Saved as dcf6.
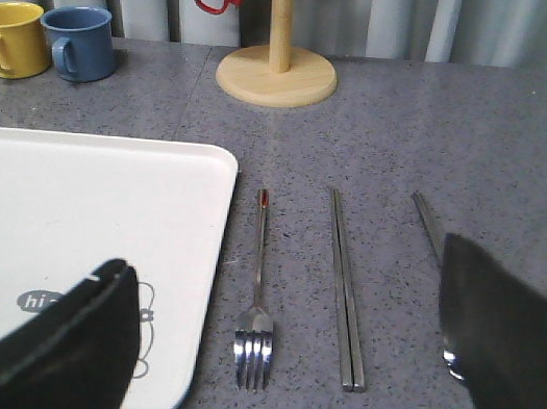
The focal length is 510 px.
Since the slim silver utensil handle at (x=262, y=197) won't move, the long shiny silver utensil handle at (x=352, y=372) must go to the left in the image to meet it.
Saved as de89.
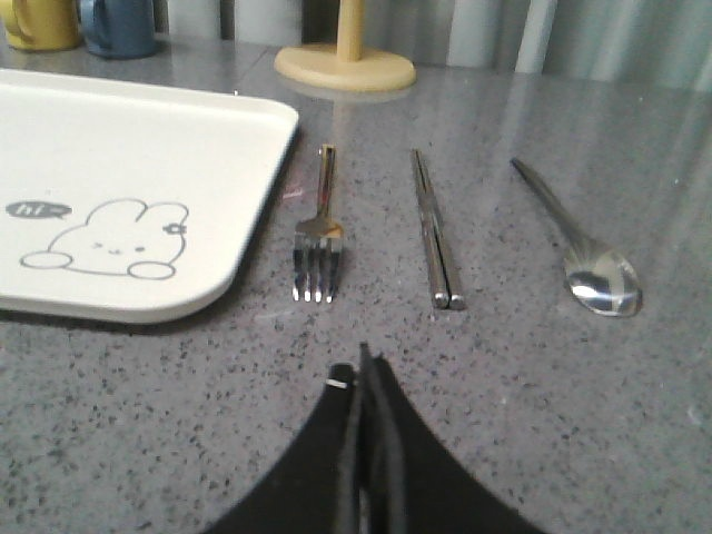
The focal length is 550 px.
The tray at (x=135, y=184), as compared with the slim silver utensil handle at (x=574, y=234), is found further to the left in the image.
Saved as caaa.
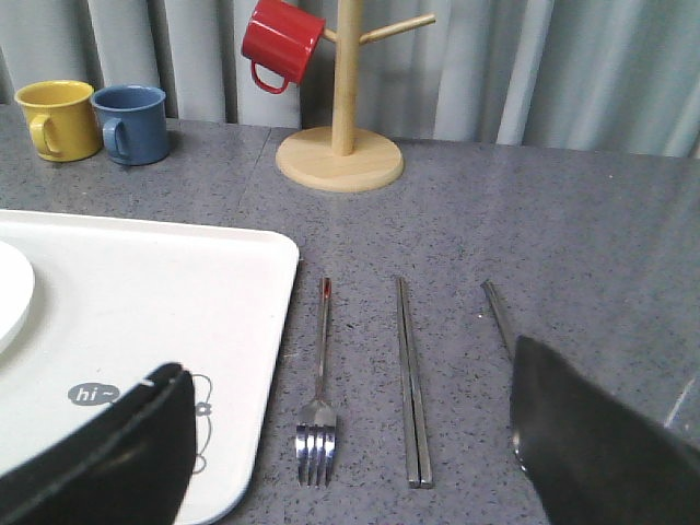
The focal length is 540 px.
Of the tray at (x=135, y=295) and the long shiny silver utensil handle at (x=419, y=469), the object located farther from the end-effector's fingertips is the tray.
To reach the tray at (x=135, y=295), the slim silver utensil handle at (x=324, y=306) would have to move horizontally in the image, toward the left.
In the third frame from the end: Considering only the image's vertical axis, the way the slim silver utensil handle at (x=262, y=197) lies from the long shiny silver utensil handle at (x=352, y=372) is up.
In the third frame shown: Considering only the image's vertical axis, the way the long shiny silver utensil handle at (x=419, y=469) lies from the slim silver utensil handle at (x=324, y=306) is down.
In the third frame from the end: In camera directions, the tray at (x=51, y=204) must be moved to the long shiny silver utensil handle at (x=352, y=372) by 0.232 m to the right, 0.092 m down and 0.104 m back.
